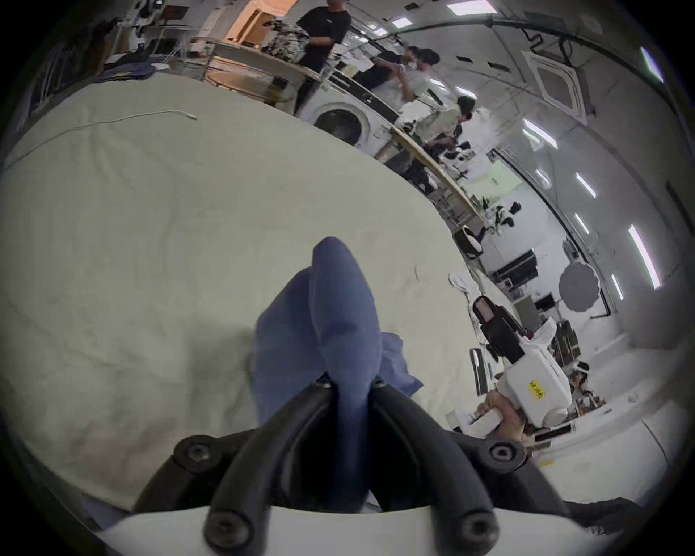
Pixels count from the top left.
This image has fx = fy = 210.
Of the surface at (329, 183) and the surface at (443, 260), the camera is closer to the surface at (329, 183).
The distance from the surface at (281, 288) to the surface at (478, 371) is 25.3 in.
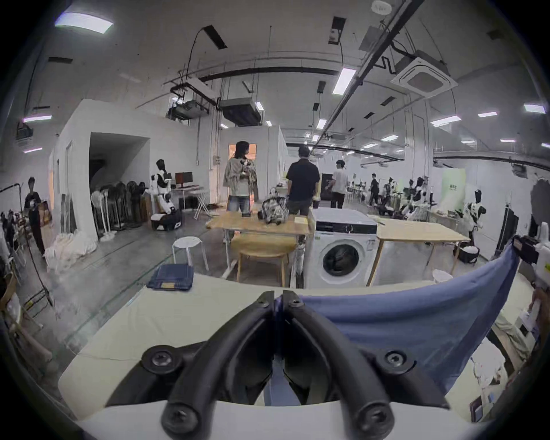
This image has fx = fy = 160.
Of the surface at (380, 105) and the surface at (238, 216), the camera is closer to the surface at (238, 216).
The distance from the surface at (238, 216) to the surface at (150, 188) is 103.7 in.
